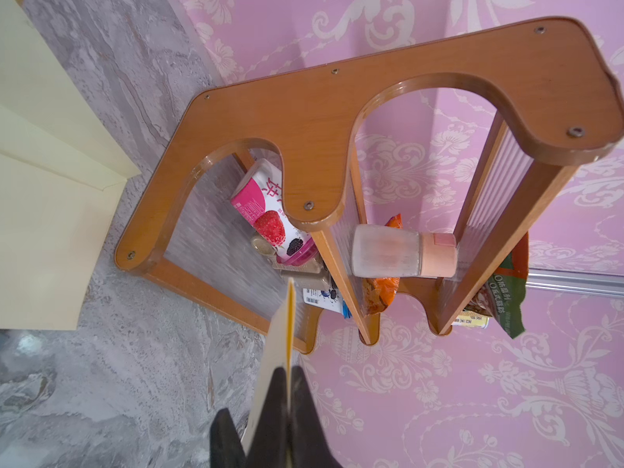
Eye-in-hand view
Q: What is the distance between the camera and the surface at x=444, y=165? Round it.
A: I'd estimate 0.41 m.
Q: Depth of the surface at x=121, y=311 from the viewer? Round it.
A: Estimated at 0.20 m.
Q: For this image, determine the depth of the surface at x=245, y=393. Round it.
A: It's 0.40 m away.
Q: How far from the surface at x=539, y=380 is the surface at x=444, y=165? Round it.
A: Roughly 0.47 m in a straight line.
